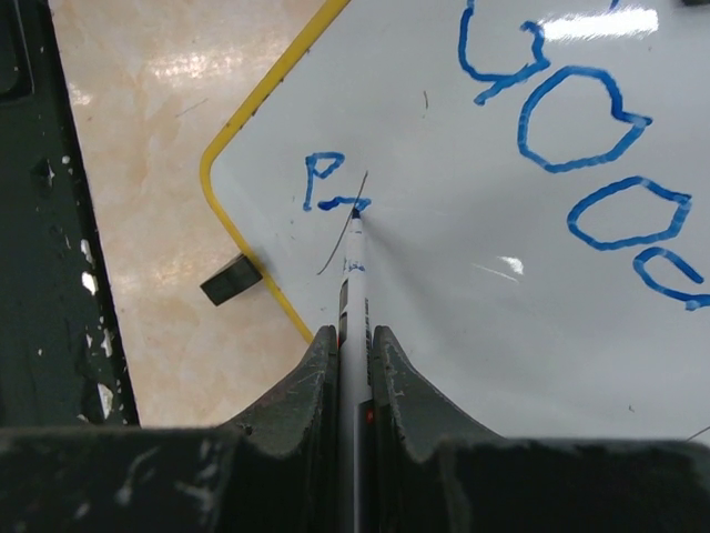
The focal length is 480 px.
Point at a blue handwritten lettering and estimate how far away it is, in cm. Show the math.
Pixel: (681, 199)
Edges: (623, 179), (634, 244)
Size in pixels = √((634 − 623)² + (244 − 179)²) = 66 px
True size ≈ 1.9 cm
Depth = focal length × true size / size in pixels = 480 × 1.9 / 66 = 13.8 cm
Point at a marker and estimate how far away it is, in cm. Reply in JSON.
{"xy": [354, 339], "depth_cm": 12.1}
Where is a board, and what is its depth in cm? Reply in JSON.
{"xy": [589, 141], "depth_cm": 13.2}
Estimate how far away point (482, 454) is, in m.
0.032
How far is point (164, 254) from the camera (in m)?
0.250
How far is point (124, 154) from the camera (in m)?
0.247
